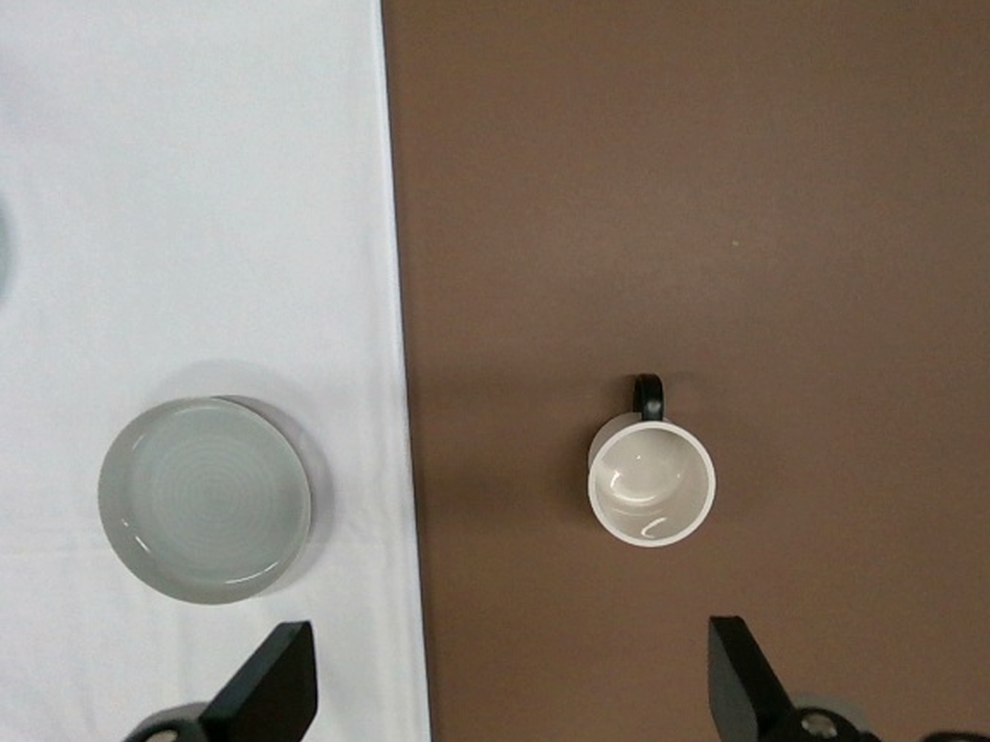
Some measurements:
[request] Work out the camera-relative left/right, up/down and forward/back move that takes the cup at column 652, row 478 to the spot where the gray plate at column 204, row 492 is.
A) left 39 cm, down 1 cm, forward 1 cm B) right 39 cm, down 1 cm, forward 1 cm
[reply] A
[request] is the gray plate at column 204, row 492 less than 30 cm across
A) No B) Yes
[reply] B
